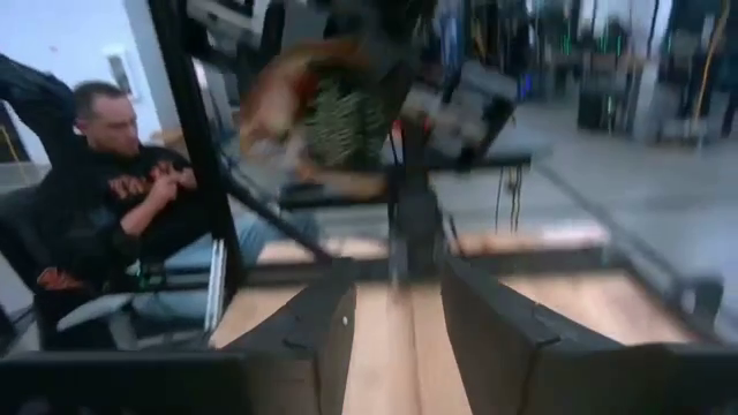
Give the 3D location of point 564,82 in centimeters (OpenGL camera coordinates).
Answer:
(265.3, 169.6, -493.9)

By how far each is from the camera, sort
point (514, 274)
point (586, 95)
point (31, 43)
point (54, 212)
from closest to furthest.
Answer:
point (514, 274) → point (54, 212) → point (31, 43) → point (586, 95)

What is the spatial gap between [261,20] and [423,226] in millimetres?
502

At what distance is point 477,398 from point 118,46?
523.1 centimetres

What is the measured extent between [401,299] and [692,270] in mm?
2157

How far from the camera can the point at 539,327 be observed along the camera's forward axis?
0.07 metres

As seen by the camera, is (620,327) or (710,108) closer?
(620,327)

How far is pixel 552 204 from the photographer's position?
284.2cm

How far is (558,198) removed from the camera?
294.2cm

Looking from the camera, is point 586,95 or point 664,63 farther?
point 586,95

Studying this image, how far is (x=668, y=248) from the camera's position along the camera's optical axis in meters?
2.19

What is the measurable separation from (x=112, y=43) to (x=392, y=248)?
4770mm

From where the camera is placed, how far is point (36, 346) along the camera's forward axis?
182.1 cm

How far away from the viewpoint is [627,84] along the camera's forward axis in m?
4.28

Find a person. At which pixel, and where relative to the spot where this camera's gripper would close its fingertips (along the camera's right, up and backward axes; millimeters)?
(108, 197), offset (-893, 60, -1165)

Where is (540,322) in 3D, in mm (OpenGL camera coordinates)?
(32, -20, -67)

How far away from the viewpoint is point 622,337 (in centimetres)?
53.1

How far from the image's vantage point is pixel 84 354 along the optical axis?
34 millimetres

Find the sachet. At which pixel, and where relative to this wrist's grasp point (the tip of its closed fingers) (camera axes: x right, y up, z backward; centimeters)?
[306, 85], offset (-3.6, 7.1, -5.0)
